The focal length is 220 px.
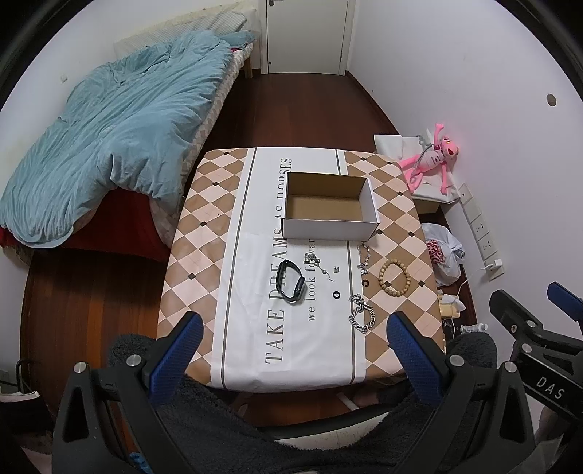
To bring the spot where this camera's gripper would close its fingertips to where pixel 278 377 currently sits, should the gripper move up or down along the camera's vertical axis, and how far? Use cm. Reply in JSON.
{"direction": "down", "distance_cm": 18.3}

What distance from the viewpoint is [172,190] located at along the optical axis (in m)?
0.479

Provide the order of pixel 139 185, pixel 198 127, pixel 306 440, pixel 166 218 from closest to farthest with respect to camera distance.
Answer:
1. pixel 306 440
2. pixel 139 185
3. pixel 166 218
4. pixel 198 127

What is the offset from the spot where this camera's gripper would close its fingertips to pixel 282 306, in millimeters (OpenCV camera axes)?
(-19, 69, 261)

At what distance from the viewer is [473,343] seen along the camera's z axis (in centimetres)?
32.5

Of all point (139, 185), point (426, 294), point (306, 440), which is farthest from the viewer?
point (139, 185)

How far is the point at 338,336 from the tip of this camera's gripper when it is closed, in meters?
0.278

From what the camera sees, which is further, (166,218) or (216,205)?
(166,218)

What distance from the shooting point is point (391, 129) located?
136.5 centimetres

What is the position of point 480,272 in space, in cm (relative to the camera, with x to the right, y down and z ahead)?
(81.0, 10.6, 71.0)

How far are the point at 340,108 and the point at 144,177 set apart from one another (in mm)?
1652

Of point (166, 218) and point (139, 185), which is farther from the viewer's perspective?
point (166, 218)

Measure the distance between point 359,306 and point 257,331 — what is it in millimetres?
187

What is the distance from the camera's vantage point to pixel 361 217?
48.1cm

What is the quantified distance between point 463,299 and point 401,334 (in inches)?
40.88

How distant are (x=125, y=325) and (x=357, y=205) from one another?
103.0 cm

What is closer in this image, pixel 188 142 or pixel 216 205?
pixel 216 205

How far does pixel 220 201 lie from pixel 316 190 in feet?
0.729

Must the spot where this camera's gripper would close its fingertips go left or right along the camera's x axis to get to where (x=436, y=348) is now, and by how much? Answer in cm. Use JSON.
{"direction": "right", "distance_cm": 6.0}

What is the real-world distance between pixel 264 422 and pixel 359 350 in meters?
0.556

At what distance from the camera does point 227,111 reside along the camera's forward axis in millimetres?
1480

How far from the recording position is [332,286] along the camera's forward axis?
1.346 ft

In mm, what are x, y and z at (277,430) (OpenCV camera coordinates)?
(-29, 346, 322)

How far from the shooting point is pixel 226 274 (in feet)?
1.361

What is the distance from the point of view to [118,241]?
616mm

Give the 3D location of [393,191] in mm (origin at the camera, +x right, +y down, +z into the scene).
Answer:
(261, -147, 528)

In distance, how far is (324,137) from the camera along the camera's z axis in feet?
4.364
